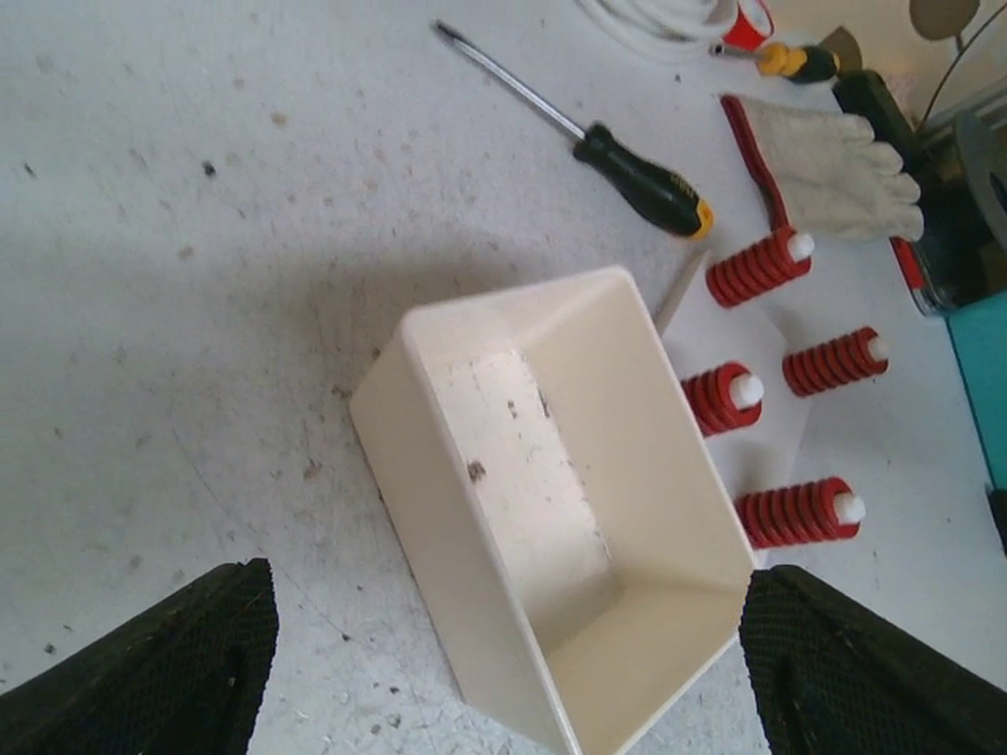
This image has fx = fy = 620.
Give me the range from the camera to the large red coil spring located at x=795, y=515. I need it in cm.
I'd say 30.2 centimeters.
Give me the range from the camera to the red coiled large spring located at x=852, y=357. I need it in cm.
I'd say 36.4 centimeters.
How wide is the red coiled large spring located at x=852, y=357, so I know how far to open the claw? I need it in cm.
Maybe 2.7 centimeters.
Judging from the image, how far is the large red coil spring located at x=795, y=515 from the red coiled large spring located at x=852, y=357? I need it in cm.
~11.9 centimeters
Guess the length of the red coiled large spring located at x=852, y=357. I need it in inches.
Roughly 2.5 inches at its longest.
